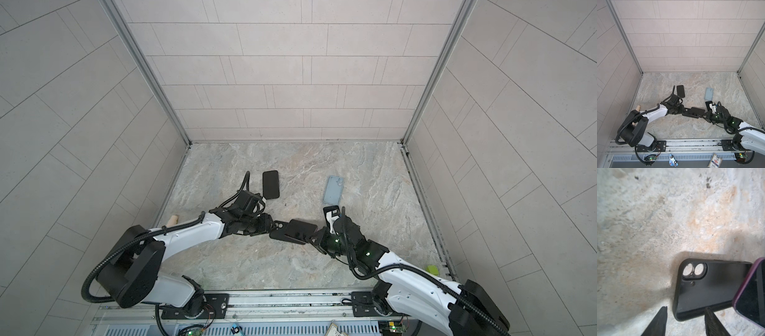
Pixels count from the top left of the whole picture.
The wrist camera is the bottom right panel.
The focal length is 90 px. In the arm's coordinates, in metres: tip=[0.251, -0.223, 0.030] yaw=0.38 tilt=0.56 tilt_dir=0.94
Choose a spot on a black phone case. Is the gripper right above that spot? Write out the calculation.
Black phone case: at (709, 284)
Going straight down, the gripper lands at: (677, 300)
Offset right in the picture ≈ 0.048 m
Offset up in the picture ≈ 0.009 m
Picture right, in the arm's axes = (cos(yaw), sin(yaw)) = (cos(0.38), sin(0.38)) = (0.929, 0.371)
Picture up, in the arm's axes = (-sin(yaw), cos(yaw)) = (-0.371, 0.929)
Move = offset right × picture right + offset up × picture up = 0.048 × (0.929, 0.371) + 0.009 × (-0.371, 0.929) = (0.041, 0.026) m
New position = tip + move = (0.251, -0.223) + (0.041, 0.026) = (0.292, -0.197) m
Distance to move = √(0.041² + 0.026²) = 0.049 m
Lined up (within 0.02 m)? 0.049 ≥ 0.02, so no
